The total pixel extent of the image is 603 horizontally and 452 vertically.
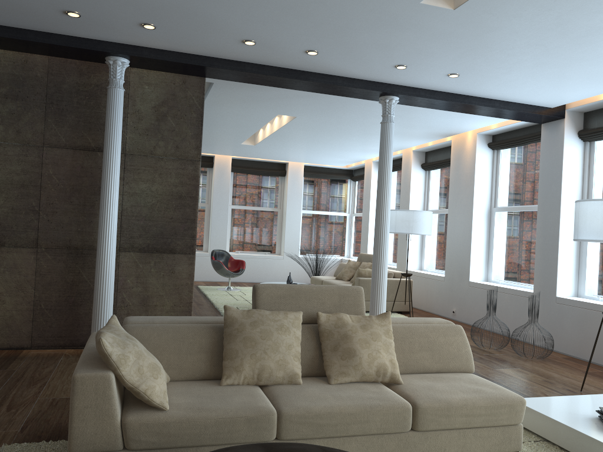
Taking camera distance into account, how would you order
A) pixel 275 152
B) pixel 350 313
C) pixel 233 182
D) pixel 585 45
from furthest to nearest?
pixel 233 182 → pixel 275 152 → pixel 585 45 → pixel 350 313

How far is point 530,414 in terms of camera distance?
11.7 ft

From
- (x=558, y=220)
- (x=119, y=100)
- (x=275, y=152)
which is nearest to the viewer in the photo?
(x=119, y=100)

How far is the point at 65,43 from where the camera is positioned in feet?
15.8

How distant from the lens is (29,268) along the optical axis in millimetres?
5125

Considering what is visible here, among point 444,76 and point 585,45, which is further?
point 444,76

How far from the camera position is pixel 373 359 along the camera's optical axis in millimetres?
3239

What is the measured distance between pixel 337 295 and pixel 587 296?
434 cm

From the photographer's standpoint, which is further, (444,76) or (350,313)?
(444,76)

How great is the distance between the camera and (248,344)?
3099mm

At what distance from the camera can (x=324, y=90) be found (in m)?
5.82

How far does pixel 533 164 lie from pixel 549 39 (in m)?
3.51

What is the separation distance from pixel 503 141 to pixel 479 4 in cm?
454

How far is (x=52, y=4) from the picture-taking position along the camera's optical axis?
4.14 metres

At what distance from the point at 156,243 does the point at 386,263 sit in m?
2.53

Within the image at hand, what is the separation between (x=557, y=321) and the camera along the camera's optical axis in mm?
6425

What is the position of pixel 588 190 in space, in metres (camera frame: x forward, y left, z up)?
(6.53, -3.59, 0.45)

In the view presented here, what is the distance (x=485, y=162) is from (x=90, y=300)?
6.10 m

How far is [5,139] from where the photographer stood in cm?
506

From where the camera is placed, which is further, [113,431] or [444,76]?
[444,76]

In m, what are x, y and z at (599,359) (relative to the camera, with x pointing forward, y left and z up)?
(5.82, -3.32, -1.49)

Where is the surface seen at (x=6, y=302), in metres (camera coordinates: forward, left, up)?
(5.07, 2.86, -0.75)

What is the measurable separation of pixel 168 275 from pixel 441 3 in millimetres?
3662
